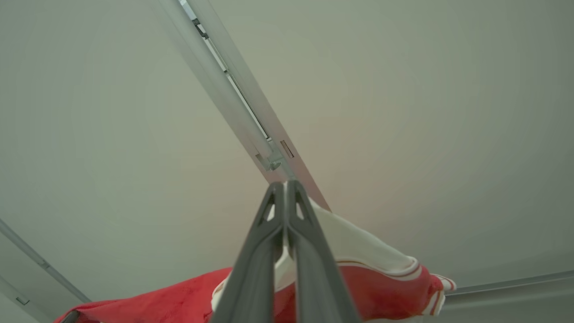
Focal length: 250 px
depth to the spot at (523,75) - 9.9 in
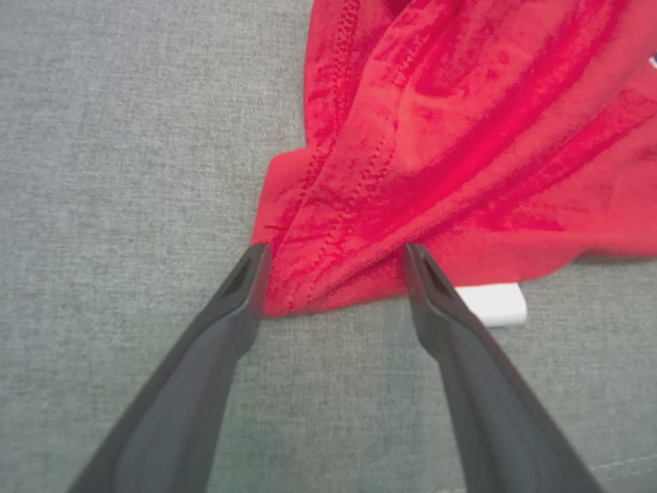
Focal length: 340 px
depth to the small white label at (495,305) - 4.0 in
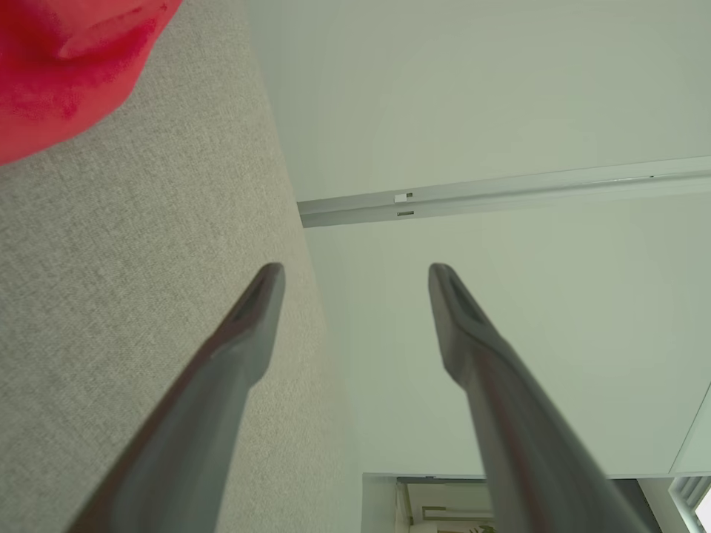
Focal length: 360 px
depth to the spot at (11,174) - 4.4 in
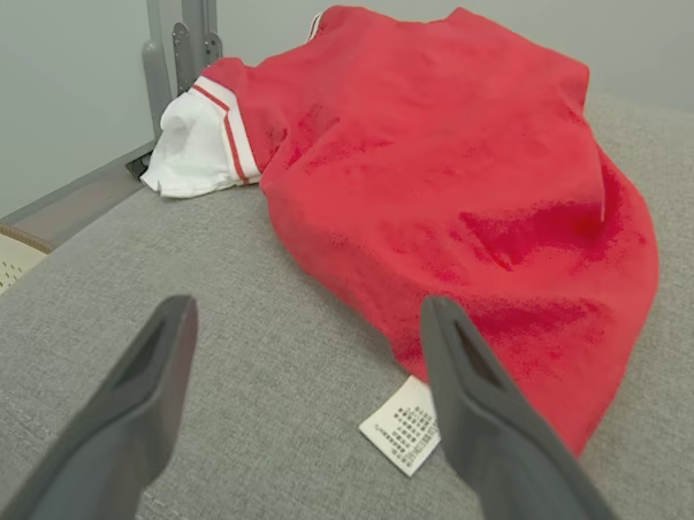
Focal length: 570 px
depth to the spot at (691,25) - 25.4 in
